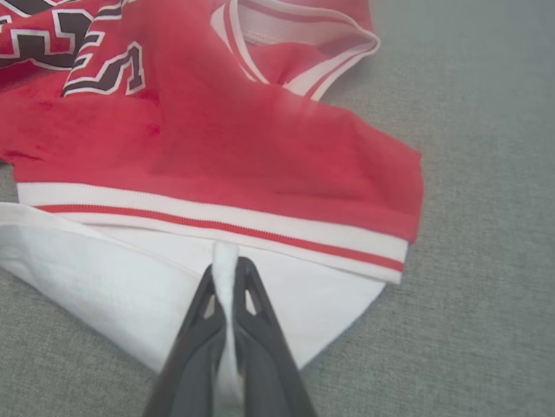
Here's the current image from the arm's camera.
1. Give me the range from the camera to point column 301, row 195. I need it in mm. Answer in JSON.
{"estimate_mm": 139}
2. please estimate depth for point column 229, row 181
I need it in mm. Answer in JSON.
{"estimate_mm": 141}
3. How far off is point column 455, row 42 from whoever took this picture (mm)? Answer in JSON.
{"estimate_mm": 240}
